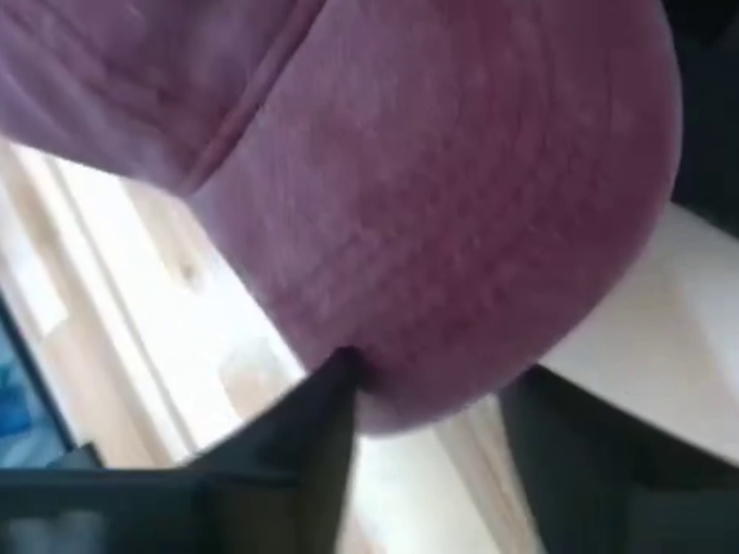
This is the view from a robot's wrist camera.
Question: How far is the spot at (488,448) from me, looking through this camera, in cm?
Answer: 16.3 centimeters.

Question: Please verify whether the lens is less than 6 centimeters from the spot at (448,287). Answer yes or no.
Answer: No.

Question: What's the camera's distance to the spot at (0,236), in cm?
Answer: 29.0 centimeters.

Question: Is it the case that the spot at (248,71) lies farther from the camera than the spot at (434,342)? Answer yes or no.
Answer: Yes.

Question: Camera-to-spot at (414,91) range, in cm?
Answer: 10.0 centimeters.

